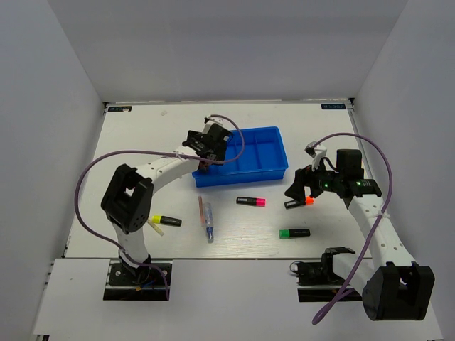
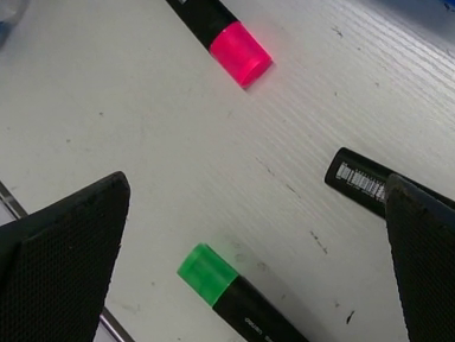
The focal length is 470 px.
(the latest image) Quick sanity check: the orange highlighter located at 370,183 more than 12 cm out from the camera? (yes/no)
yes
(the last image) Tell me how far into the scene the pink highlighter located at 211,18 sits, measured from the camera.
28.4 cm
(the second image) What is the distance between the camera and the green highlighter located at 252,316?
28.2 cm
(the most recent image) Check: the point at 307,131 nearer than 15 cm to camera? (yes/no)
no
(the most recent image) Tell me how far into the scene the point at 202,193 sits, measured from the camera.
31.0 cm
